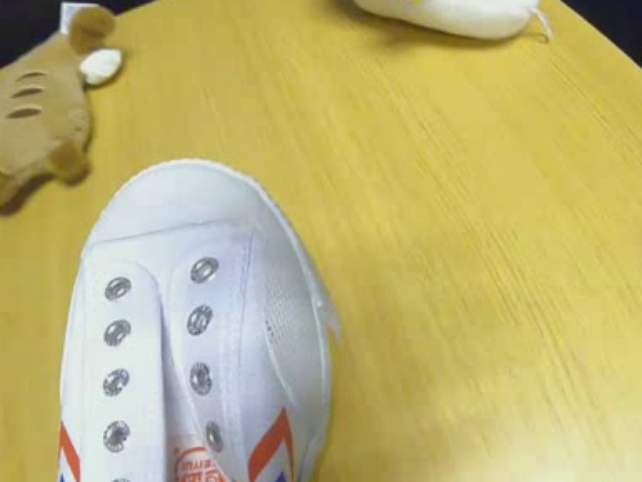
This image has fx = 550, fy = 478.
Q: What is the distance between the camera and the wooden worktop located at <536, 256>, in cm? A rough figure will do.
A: 32
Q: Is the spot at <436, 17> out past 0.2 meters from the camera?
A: yep
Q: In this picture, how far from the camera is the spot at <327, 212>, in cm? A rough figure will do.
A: 37
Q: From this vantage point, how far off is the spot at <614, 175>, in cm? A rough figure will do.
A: 35
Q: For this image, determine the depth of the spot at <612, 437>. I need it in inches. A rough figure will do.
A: 10
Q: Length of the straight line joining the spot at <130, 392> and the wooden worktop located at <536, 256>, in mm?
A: 263
